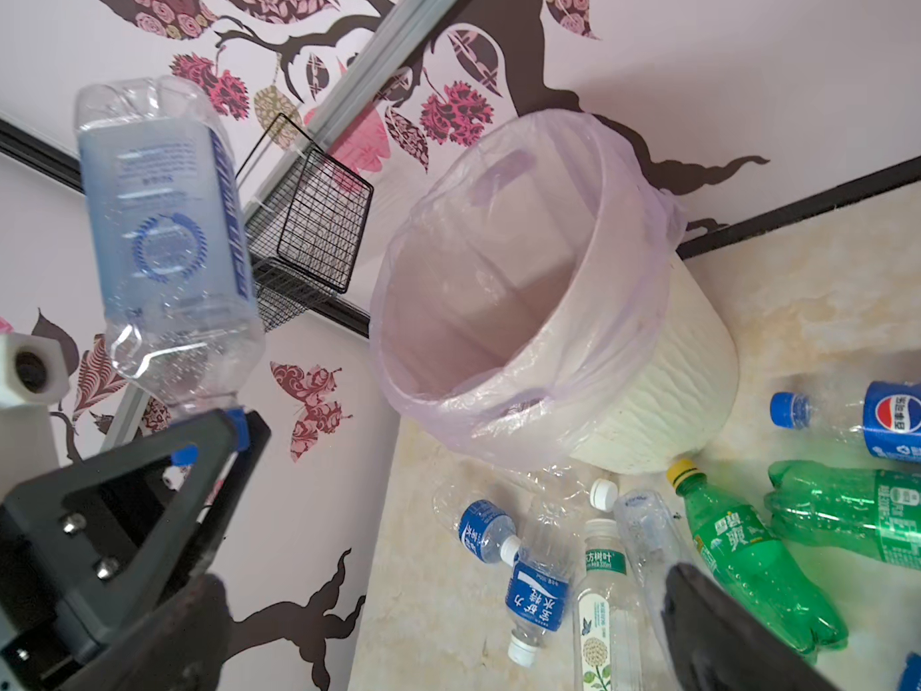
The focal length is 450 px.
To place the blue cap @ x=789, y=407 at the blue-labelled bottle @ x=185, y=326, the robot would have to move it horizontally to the left in the image.
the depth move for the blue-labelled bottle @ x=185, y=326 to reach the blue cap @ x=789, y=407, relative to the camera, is farther
